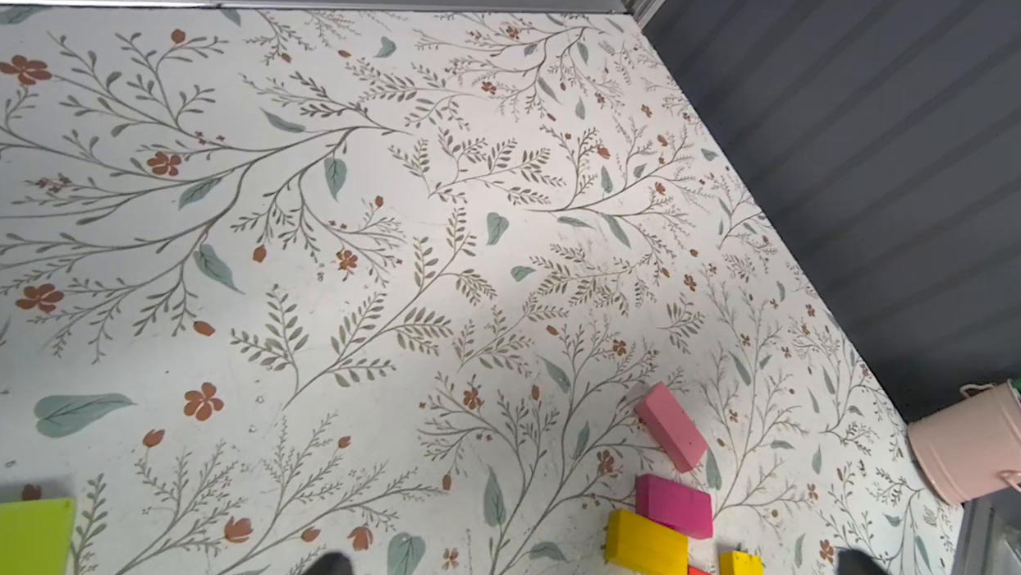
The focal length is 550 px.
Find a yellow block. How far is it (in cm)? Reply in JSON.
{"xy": [647, 547], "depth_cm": 36.1}
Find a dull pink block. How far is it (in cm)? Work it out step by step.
Position in the image: (664, 417)
Opposite edges: (647, 394), (698, 463)
Size in pixels = sqrt((698 - 647)**2 + (463 - 394)**2) = 86 px
Actual size ~ 6.2 cm
Depth = focal length * actual size / size in pixels = 550 * 6.2 / 86 = 39.7 cm
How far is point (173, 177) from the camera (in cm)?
30.9
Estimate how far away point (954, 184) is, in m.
0.612
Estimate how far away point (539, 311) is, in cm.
41.6
